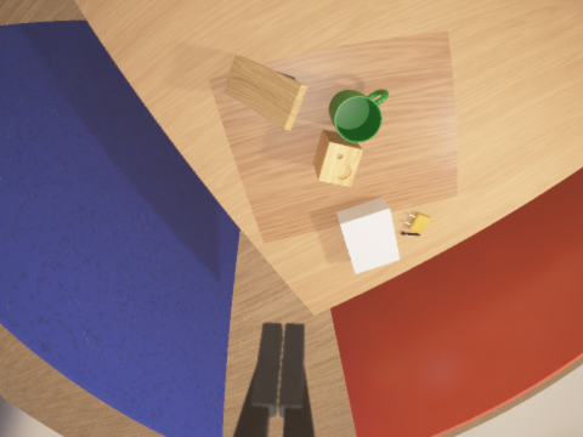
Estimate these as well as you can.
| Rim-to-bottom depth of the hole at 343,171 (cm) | 0.6 |
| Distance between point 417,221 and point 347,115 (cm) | 26.6 |
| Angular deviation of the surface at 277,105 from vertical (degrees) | 39 |
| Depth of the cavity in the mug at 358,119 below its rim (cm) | 6.4 |
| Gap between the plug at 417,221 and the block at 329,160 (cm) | 17.3 |
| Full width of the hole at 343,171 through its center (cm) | 2.8 |
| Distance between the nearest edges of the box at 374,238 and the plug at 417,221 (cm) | 3.1 |
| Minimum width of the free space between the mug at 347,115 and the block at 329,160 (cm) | 0.7 |
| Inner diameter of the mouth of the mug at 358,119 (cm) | 7.0 |
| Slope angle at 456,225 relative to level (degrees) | 0 |
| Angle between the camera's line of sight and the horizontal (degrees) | 59 |
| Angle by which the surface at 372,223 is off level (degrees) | 0 |
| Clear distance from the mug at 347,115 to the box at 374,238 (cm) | 15.1 |
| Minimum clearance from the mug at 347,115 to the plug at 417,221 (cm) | 21.4 |
